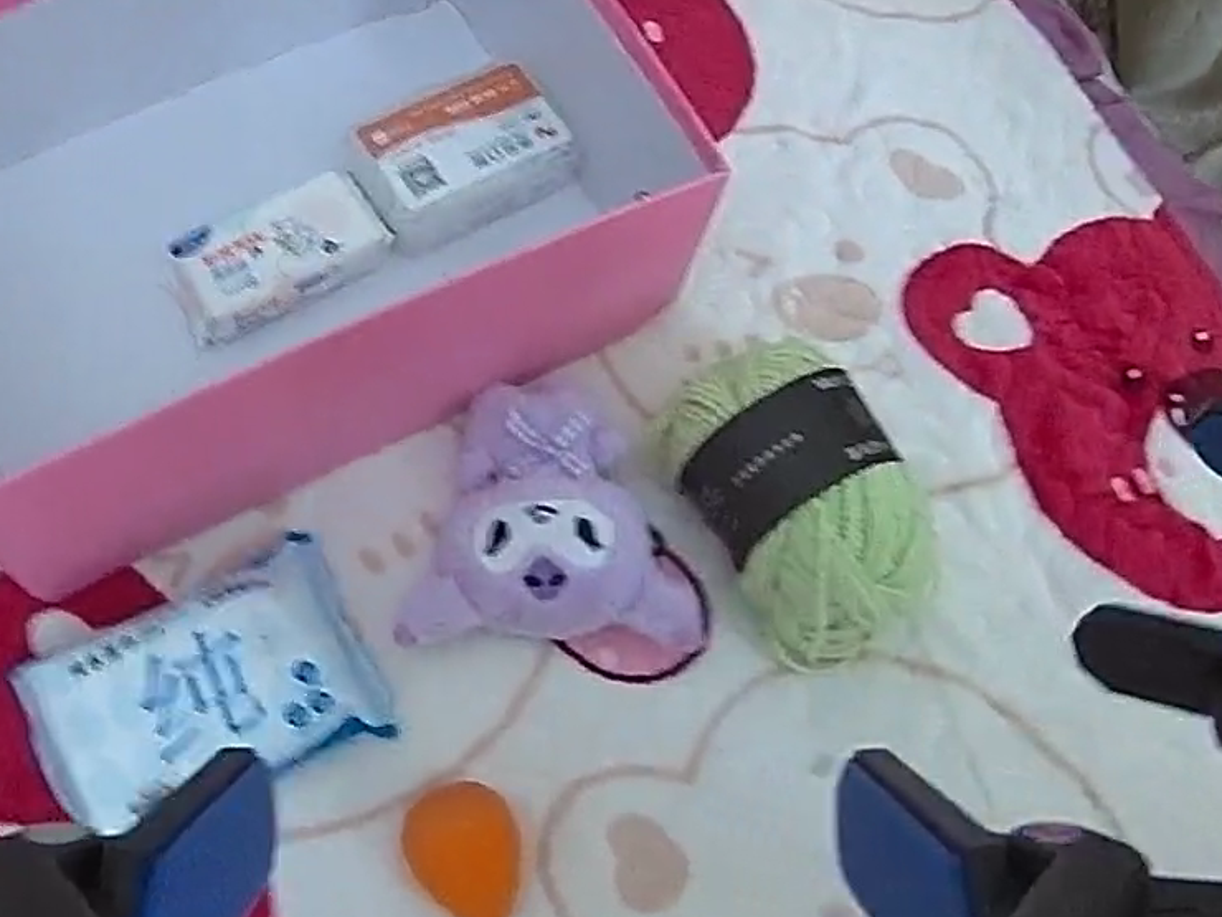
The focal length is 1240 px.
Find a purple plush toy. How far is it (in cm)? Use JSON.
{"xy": [545, 549], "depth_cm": 44.2}
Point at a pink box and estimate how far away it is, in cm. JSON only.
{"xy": [68, 116], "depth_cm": 50.6}
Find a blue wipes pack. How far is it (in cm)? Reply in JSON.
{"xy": [261, 661], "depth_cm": 43.0}
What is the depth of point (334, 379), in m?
0.406
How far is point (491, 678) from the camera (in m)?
0.457
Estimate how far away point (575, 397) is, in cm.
47.2
